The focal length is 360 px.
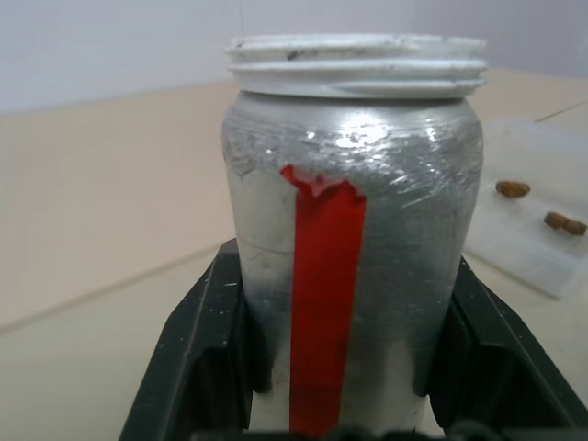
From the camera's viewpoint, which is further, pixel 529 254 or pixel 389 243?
pixel 529 254

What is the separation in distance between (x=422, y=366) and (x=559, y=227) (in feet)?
0.650

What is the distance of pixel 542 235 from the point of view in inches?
8.27

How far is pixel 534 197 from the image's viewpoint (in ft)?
0.812

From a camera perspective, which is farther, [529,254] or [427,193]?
[529,254]

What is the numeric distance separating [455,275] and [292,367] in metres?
0.033

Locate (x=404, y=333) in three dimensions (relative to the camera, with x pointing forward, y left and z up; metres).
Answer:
(0.062, -0.019, -0.019)

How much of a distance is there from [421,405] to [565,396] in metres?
0.027

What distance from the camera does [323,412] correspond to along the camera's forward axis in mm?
67

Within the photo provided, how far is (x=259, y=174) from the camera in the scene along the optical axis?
0.059 m

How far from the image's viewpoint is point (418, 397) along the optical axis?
0.239 ft

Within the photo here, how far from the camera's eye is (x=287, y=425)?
7.2 centimetres

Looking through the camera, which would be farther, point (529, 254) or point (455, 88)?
point (529, 254)

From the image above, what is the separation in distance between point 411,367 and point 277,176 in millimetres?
43

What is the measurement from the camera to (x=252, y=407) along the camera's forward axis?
3.01 inches

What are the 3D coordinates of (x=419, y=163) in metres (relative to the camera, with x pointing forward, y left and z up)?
(0.056, -0.019, 0.009)

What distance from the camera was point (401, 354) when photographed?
0.064 metres

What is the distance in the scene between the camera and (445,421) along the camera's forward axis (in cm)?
6.6

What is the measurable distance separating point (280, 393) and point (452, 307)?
3.7 centimetres

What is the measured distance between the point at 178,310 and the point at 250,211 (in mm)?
23

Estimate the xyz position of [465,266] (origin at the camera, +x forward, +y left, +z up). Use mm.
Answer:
(77, -36, -9)
